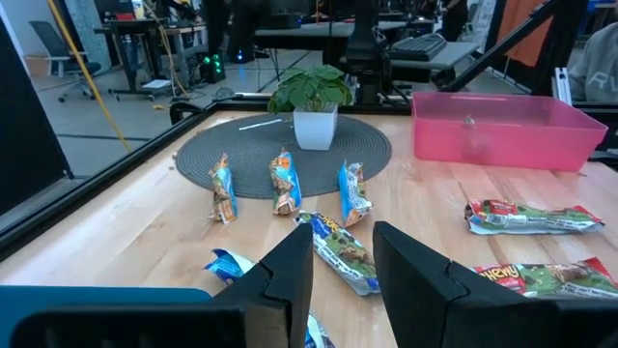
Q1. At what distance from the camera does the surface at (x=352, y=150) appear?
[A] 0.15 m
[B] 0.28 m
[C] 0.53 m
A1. [C] 0.53 m

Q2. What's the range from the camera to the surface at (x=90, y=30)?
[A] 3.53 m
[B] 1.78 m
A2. [A] 3.53 m

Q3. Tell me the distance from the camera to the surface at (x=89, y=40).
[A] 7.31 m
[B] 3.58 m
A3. [B] 3.58 m

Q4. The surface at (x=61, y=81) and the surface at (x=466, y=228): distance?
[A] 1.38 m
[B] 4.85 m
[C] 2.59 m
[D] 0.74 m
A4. [B] 4.85 m

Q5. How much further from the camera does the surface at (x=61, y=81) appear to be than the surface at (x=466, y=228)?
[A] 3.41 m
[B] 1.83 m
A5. [A] 3.41 m

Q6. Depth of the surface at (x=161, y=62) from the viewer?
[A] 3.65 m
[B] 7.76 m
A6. [A] 3.65 m

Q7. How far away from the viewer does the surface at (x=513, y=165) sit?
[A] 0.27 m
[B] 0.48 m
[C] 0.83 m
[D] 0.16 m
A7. [B] 0.48 m

